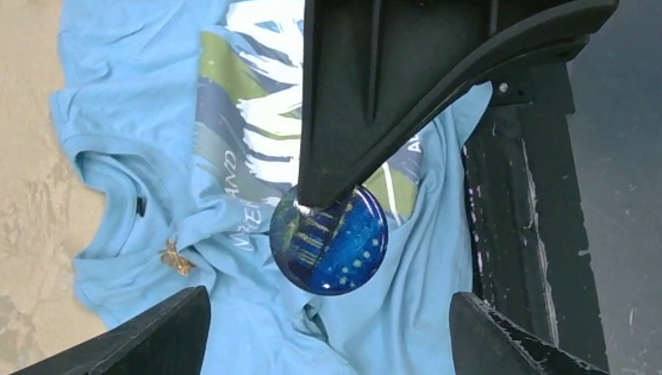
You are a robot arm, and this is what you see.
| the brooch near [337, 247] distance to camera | 7.3 in. |
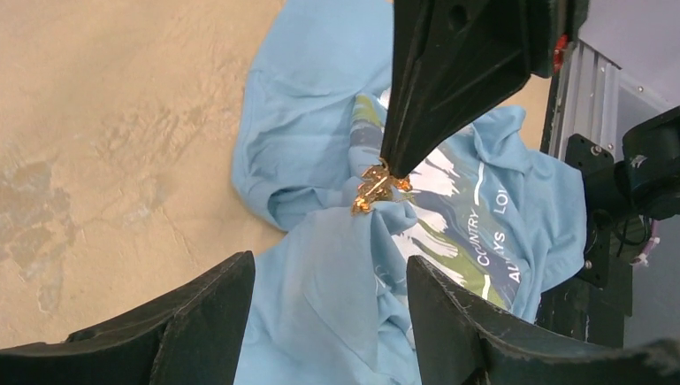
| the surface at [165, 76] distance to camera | 14.2 in. |
